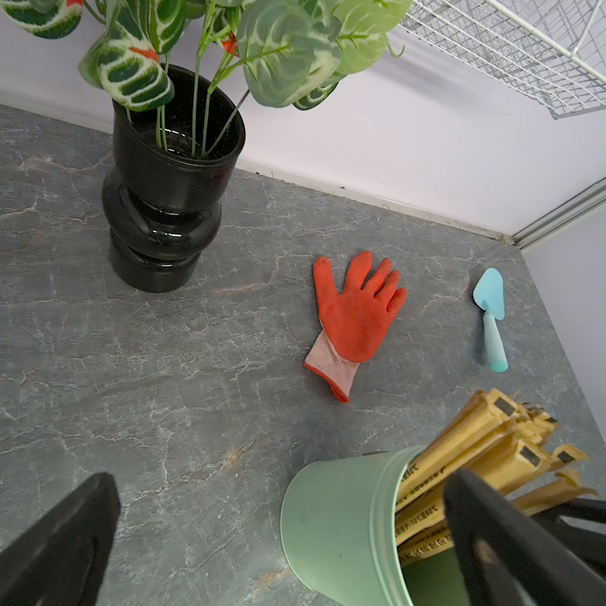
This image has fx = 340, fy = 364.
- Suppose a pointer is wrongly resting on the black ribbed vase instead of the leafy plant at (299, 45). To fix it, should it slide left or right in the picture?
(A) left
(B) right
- (B) right
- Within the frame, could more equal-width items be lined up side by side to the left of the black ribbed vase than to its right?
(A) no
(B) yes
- (A) no
